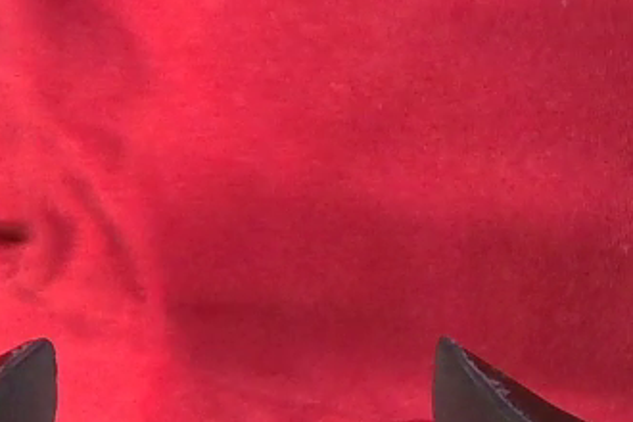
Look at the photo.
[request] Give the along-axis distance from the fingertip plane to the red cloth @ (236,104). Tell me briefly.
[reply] 5.6 cm along the approach axis.
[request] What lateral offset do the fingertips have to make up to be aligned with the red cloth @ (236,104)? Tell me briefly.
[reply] Maybe 0.2 cm left.
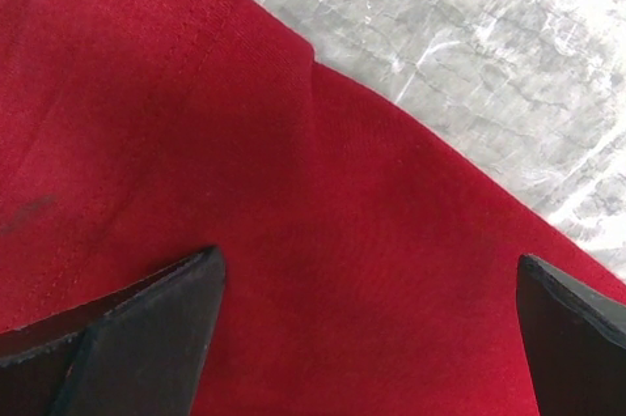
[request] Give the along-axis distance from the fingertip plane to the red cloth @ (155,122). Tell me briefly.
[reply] 1.9 cm along the approach axis.
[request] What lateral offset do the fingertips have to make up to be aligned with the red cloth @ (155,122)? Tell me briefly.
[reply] Maybe 5.5 cm left.
